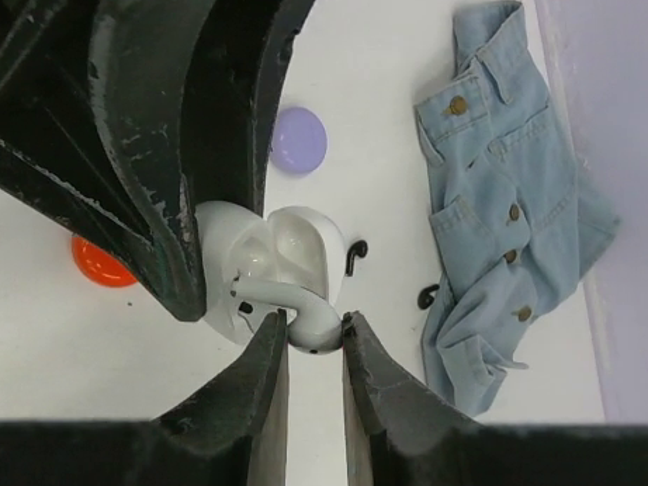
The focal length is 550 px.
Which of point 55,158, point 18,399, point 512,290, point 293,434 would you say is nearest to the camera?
point 55,158

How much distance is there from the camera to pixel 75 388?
0.313 m

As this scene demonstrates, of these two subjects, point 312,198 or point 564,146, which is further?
point 564,146

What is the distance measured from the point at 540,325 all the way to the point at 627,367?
18.8cm

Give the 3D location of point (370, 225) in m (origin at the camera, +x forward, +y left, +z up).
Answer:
(0.470, -0.040, 0.015)

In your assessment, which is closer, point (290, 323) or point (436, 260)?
point (290, 323)

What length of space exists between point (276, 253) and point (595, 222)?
600mm

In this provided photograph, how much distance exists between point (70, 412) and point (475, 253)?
36.1 cm

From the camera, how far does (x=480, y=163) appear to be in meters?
0.533

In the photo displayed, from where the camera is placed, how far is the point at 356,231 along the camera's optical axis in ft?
1.505

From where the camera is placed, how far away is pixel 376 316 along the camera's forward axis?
1.557 ft

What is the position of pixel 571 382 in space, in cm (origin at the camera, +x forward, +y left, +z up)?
(71.9, -32.9, -18.6)

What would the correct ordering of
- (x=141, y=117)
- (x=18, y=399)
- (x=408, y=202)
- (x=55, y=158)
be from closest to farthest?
(x=141, y=117) < (x=55, y=158) < (x=18, y=399) < (x=408, y=202)

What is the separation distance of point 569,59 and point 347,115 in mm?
355

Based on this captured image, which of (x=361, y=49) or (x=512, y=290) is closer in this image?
(x=361, y=49)

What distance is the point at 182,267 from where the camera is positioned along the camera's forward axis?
5.68 inches

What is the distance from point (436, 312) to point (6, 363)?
358 mm

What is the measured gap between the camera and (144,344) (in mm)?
340

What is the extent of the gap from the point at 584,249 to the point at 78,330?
57.3 cm

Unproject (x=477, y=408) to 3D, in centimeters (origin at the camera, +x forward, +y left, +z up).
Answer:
(51.9, -14.7, -15.8)

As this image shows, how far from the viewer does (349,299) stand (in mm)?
454

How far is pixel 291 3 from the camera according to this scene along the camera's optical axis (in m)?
0.117

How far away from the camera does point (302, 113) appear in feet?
1.306
